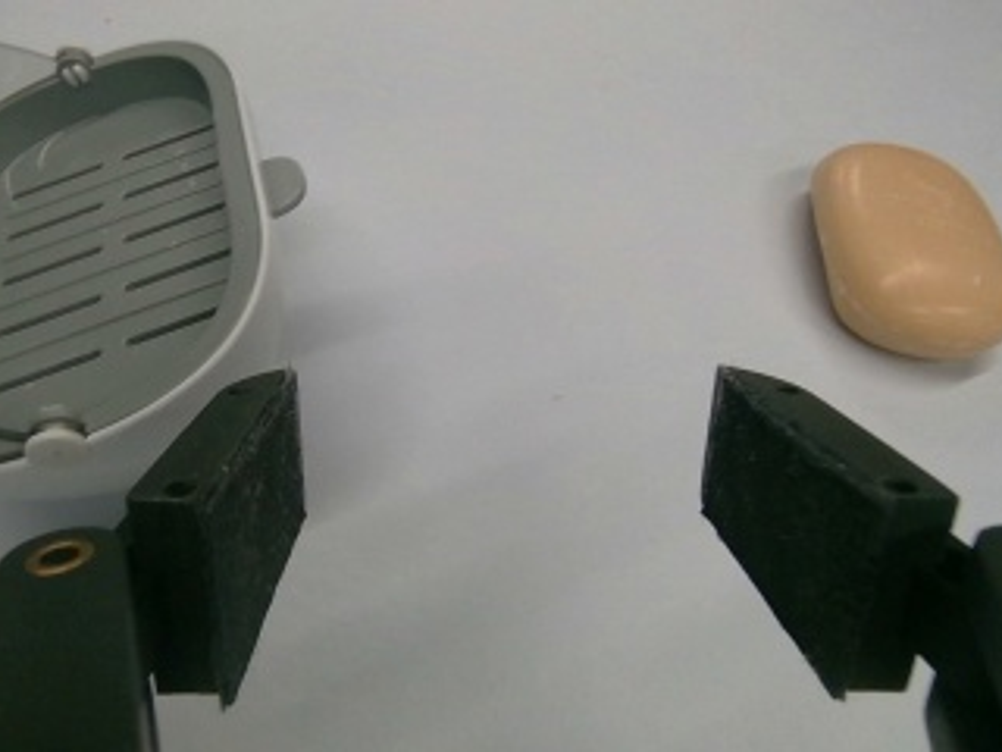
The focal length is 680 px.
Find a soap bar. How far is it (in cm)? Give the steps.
Location: (915, 258)
Edges: (828, 268), (999, 232)
Span in the image = √((999 − 828)² + (268 − 232)²) = 175 px
True span ≈ 5.6 cm
Depth = focal length × true span ÷ span in the image = 680 × 5.6 ÷ 175 = 21.8 cm
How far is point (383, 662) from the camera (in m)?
0.14
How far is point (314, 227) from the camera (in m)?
0.22
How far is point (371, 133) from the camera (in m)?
0.26
